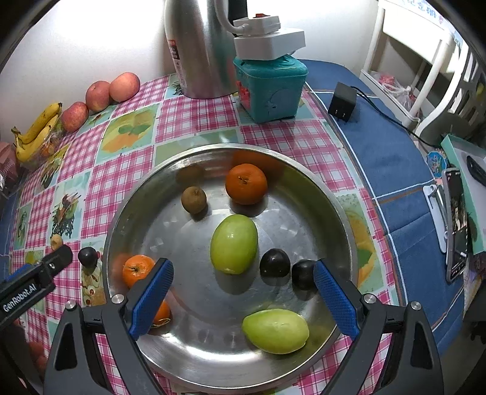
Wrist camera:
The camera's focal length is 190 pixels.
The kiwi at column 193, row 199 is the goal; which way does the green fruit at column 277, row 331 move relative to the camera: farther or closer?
farther
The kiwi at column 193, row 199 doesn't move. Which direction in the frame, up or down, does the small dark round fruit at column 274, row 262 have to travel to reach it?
up
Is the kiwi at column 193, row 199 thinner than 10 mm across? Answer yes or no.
No.
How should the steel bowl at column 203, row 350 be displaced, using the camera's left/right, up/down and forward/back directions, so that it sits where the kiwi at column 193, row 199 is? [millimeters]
left by 11, up by 140, forward by 40
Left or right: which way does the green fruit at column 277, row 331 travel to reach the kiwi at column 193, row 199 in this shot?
left
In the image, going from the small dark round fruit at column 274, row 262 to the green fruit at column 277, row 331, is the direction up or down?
down
